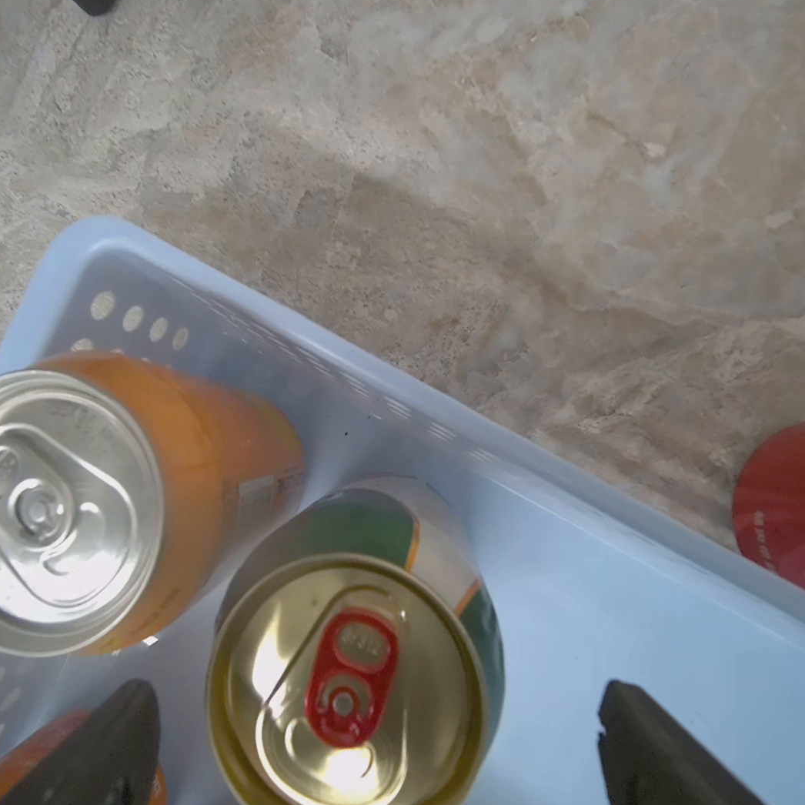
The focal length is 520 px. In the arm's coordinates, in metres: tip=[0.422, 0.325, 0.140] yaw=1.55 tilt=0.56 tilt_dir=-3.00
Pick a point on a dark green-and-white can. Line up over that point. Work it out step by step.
Dark green-and-white can: at (348, 688)
Spot straight below the gripper: (382, 694)
Offset right in the picture ~ -0.007 m
Offset up in the picture ~ 0.001 m
Picture right, in the arm's axes = (cos(yaw), sin(yaw)) = (cos(1.55), sin(1.55)) = (0.021, 1.000)
Picture up, in the arm's axes = (-sin(yaw), cos(yaw)) = (-1.000, 0.021)
Move = offset right * picture right + offset up * picture up = -0.007 * (0.021, 1.000) + 0.001 * (-1.000, 0.021) = (-0.001, -0.007) m
Target = tip + move = (0.422, 0.325) + (-0.001, -0.007) = (0.421, 0.318) m
Length of the move = sqrt((-0.001)**2 + (-0.007)**2) = 0.007 m
Already lined up (within 0.02 m)? 0.007 < 0.02, so yes
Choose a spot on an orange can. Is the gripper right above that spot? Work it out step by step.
Orange can: at (45, 509)
Spot straight below the gripper: (382, 694)
Offset right in the picture ~ -0.071 m
Offset up in the picture ~ 0.032 m
Picture right, in the arm's axes = (cos(yaw), sin(yaw)) = (cos(1.55), sin(1.55)) = (0.021, 1.000)
Picture up, in the arm's axes = (-sin(yaw), cos(yaw)) = (-1.000, 0.021)
Move = offset right * picture right + offset up * picture up = -0.071 * (0.021, 1.000) + 0.032 * (-1.000, 0.021) = (-0.033, -0.070) m
Target = tip + move = (0.422, 0.325) + (-0.033, -0.070) = (0.389, 0.255) m
Length of the move = sqrt((-0.033)**2 + (-0.070)**2) = 0.077 m
Lined up (within 0.02 m)? 0.077 >= 0.02, so no
